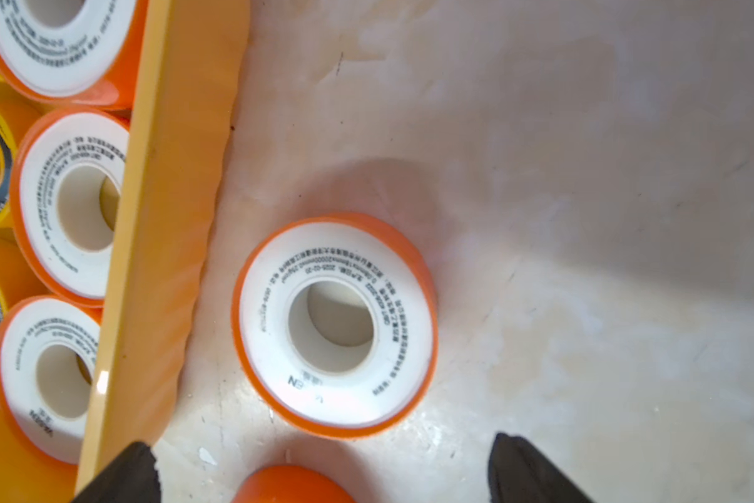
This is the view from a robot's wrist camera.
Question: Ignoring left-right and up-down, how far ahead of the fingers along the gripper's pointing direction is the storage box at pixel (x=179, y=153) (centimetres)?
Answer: 5.9

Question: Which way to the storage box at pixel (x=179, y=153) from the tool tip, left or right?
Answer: left

